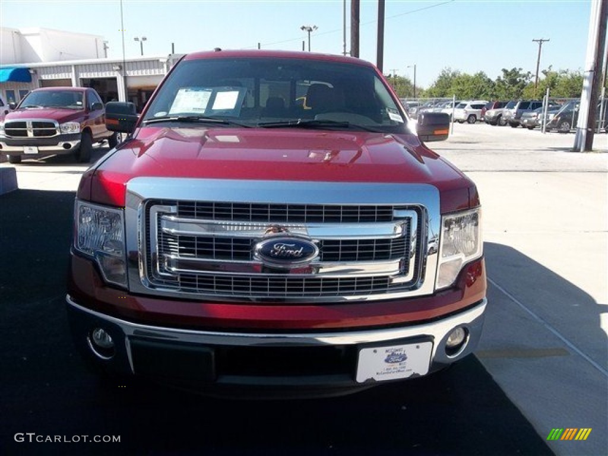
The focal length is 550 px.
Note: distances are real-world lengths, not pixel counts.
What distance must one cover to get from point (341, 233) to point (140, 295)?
867 mm

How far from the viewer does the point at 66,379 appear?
3.11 m

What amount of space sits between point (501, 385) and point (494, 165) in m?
11.2

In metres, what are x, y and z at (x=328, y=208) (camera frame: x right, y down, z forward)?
(0.10, -0.08, 2.19)

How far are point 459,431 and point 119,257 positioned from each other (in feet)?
5.98

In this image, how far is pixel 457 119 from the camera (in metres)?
43.0

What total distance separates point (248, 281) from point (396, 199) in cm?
69

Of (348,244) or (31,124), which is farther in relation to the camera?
(31,124)

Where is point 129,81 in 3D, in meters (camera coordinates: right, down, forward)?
(-9.54, -7.98, 29.91)

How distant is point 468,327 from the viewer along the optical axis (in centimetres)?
247

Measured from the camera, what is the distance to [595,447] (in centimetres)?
264

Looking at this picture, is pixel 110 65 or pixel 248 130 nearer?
pixel 248 130

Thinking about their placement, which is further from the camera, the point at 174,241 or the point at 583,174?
the point at 583,174

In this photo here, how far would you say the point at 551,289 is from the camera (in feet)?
15.6

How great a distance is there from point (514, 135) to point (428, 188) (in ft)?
88.9

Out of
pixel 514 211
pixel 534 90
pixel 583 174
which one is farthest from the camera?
pixel 534 90

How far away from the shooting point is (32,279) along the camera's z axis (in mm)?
4664

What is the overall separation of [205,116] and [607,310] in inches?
134

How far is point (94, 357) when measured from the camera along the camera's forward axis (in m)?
2.38

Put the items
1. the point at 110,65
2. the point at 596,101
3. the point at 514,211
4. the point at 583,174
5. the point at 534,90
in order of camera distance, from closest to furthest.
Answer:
the point at 514,211 < the point at 583,174 < the point at 596,101 < the point at 110,65 < the point at 534,90

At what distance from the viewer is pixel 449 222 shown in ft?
7.82

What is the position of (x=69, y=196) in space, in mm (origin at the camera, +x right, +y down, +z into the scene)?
(-3677, -488, 8586)

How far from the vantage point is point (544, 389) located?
313 centimetres
